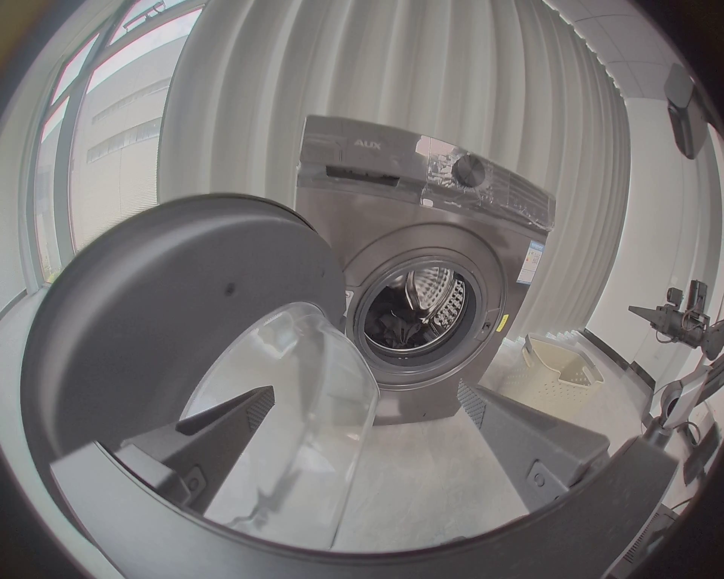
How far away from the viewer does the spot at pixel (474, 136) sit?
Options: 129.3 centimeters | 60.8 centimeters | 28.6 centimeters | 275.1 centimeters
60.8 centimeters
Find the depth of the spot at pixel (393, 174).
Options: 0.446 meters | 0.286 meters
0.286 meters
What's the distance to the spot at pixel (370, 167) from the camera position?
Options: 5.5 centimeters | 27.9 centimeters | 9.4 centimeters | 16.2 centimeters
27.9 centimeters
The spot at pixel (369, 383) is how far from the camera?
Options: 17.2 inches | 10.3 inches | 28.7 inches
10.3 inches
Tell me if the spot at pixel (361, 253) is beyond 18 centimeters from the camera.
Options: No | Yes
Yes
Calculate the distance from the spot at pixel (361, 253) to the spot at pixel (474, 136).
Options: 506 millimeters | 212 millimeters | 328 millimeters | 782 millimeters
782 millimeters
